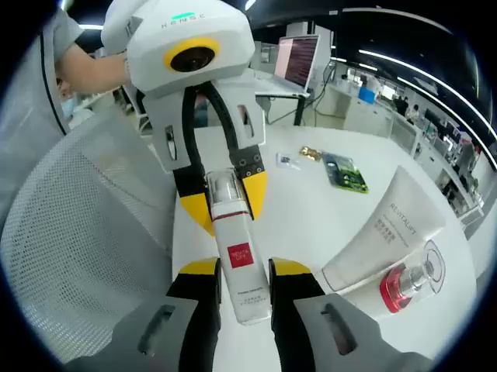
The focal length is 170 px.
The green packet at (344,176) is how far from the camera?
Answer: Approx. 0.371 meters
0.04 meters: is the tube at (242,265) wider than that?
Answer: No
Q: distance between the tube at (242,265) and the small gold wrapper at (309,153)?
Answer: Approx. 0.412 meters
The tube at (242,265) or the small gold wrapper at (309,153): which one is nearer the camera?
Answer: The tube
